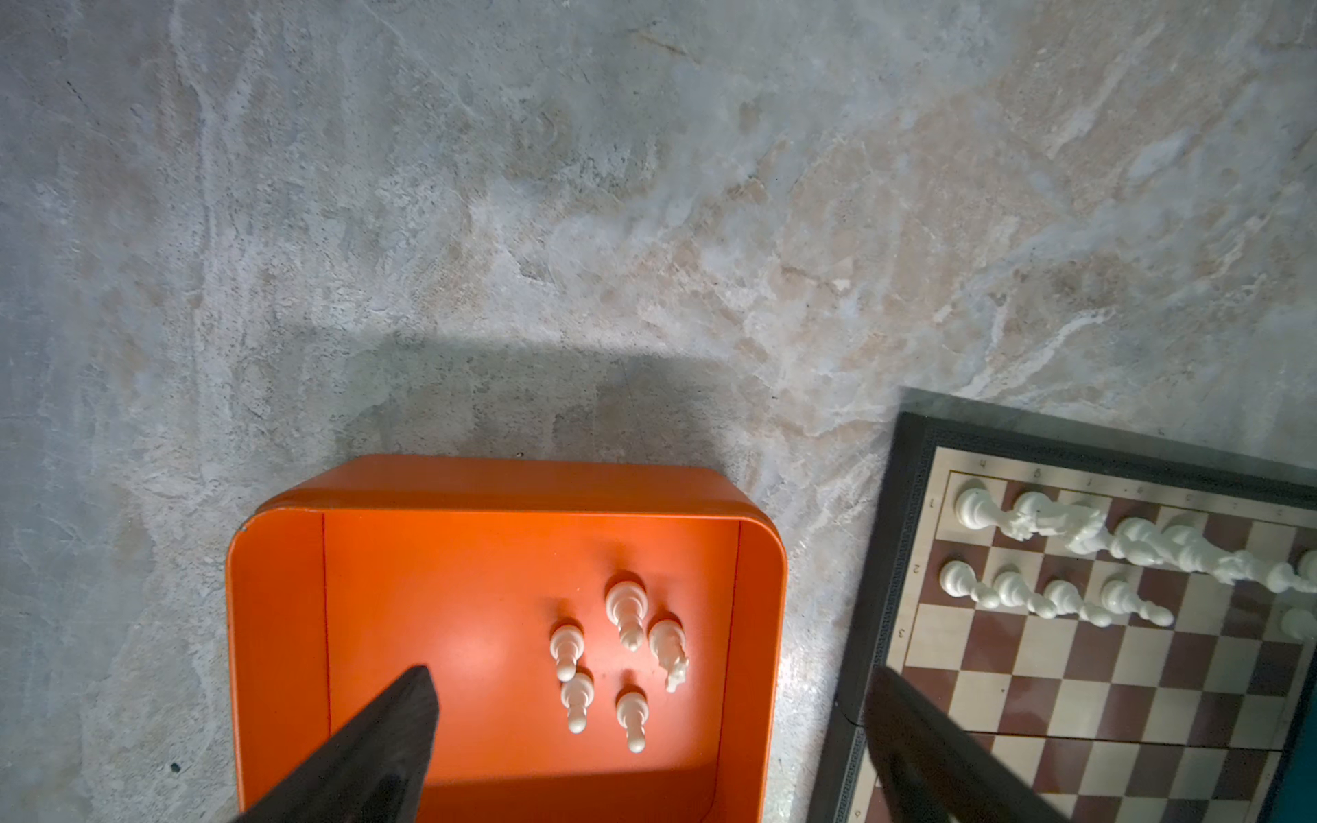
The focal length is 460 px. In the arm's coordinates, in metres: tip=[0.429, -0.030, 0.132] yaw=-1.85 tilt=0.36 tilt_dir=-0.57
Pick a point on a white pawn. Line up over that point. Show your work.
White pawn: at (957, 578)
Where the gripper would land: (616, 505)
Gap right in the picture ≈ 0.160 m
Gap up in the picture ≈ -0.033 m
Picture right, in the arm's axes = (cos(yaw), sin(yaw)) = (cos(-1.85), sin(-1.85)) = (-0.276, -0.961)
Picture up, in the arm's axes = (-sin(yaw), cos(yaw)) = (0.961, -0.276)
Move = gap right * picture right + gap up * picture up = 0.160 * (-0.276, -0.961) + (-0.033) * (0.961, -0.276) = (-0.076, -0.145) m
Target = tip + move = (0.429, -0.030) + (-0.076, -0.145) = (0.353, -0.175) m
Length of the move = sqrt((-0.076)^2 + (-0.145)^2) = 0.164 m
Lined up before moving (within 0.02 m)? 0.164 >= 0.02, so no
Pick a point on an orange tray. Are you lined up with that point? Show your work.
Orange tray: at (432, 561)
Where the gripper would land: (616, 505)
Gap right in the picture ≈ -0.081 m
Gap up in the picture ≈ -0.020 m
Picture right, in the arm's axes = (cos(yaw), sin(yaw)) = (cos(-1.85), sin(-1.85)) = (-0.276, -0.961)
Picture up, in the arm's axes = (-sin(yaw), cos(yaw)) = (0.961, -0.276)
Move = gap right * picture right + gap up * picture up = -0.081 * (-0.276, -0.961) + (-0.020) * (0.961, -0.276) = (0.003, 0.083) m
Target = tip + move = (0.429, -0.030) + (0.003, 0.083) = (0.432, 0.053) m
Length of the move = sqrt(0.003^2 + 0.083^2) = 0.083 m
Lined up (within 0.02 m)? 0.083 >= 0.02, so no
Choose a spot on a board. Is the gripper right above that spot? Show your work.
Board: at (1141, 718)
Where the gripper would land: (616, 505)
Gap right in the picture ≈ 0.288 m
Gap up in the picture ≈ -0.119 m
Picture right, in the arm's axes = (cos(yaw), sin(yaw)) = (cos(-1.85), sin(-1.85)) = (-0.276, -0.961)
Picture up, in the arm's axes = (-sin(yaw), cos(yaw)) = (0.961, -0.276)
Move = gap right * picture right + gap up * picture up = 0.288 * (-0.276, -0.961) + (-0.119) * (0.961, -0.276) = (-0.194, -0.244) m
Target = tip + move = (0.429, -0.030) + (-0.194, -0.244) = (0.235, -0.274) m
Length of the move = sqrt((-0.194)^2 + (-0.244)^2) = 0.312 m
Lined up (within 0.02 m)? 0.312 >= 0.02, so no
